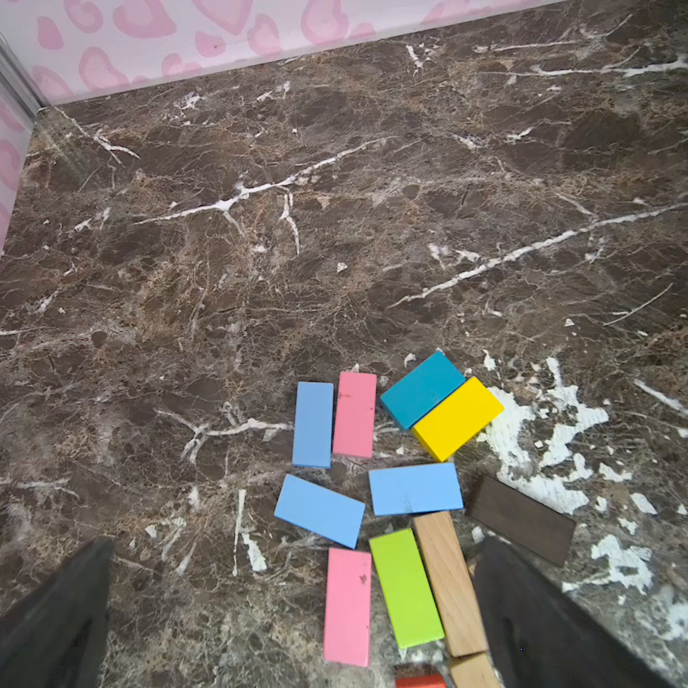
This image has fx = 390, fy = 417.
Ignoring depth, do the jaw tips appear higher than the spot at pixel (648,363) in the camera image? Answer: no
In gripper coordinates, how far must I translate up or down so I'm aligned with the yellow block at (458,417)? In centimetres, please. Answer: down 8.5cm
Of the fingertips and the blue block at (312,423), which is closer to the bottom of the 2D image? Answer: the fingertips
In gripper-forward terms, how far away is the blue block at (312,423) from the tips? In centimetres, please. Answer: 17.6cm
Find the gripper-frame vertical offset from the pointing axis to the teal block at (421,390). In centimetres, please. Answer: down 7.5cm
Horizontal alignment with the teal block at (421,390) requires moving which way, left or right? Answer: right
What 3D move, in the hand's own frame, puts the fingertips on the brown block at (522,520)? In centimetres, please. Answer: right 15.1cm, then down 12.4cm, then forward 11.4cm
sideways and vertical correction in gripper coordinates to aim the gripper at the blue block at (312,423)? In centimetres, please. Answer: right 1.5cm, then down 9.8cm
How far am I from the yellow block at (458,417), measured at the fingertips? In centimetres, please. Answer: 22.3cm
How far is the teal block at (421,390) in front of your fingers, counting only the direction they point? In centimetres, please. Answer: 18.4cm
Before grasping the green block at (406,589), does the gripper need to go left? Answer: no
